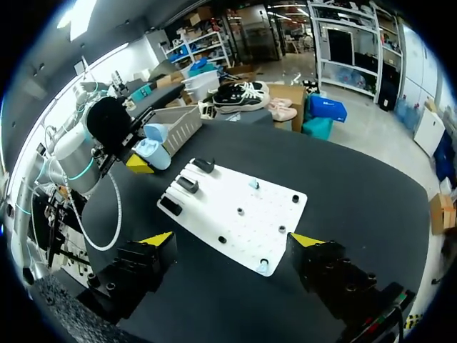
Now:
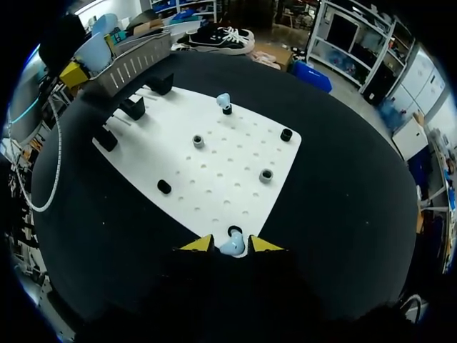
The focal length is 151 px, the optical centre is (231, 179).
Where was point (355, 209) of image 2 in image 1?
[351, 239]
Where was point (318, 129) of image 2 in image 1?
[322, 184]
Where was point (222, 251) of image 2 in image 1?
[256, 271]
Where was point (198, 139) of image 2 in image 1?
[240, 210]
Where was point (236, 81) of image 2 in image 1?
[260, 154]
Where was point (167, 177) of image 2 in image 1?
[223, 234]
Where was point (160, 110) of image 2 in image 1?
[209, 185]
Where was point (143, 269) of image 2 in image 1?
[207, 289]
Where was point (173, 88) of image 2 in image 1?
[215, 166]
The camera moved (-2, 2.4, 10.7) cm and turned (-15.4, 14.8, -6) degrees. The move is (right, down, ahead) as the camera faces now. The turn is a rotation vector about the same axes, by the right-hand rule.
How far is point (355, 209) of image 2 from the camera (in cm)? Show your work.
Same point in image 1: (351, 239)
Lens distortion: too large to triangulate
Depth by eye ≈ 14.4 cm
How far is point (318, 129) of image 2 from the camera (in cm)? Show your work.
Same point in image 1: (322, 184)
Lens distortion: too large to triangulate
Depth by eye ≈ 18.8 cm
